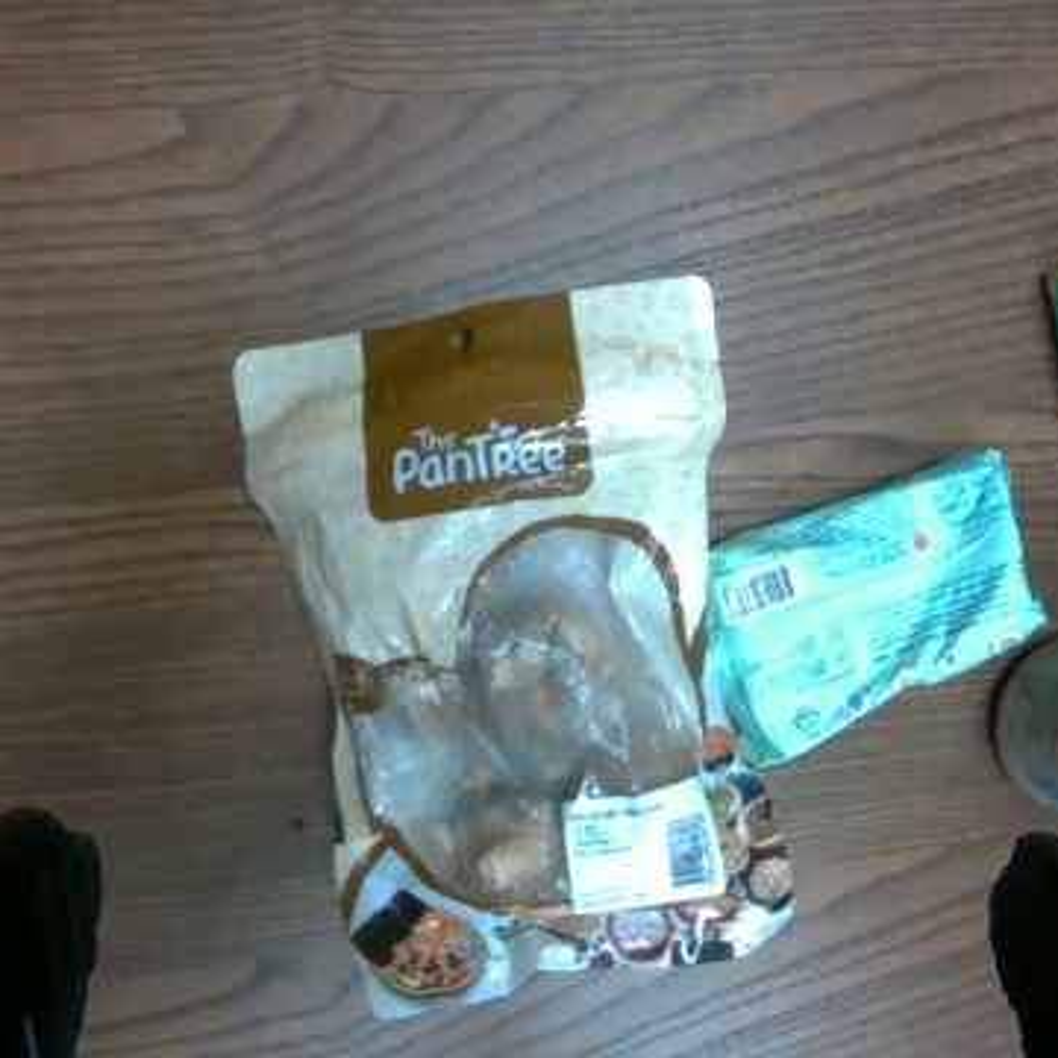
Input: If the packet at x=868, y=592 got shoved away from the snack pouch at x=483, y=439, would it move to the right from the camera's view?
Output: yes
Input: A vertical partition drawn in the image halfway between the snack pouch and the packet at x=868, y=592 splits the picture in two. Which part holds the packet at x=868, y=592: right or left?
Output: right
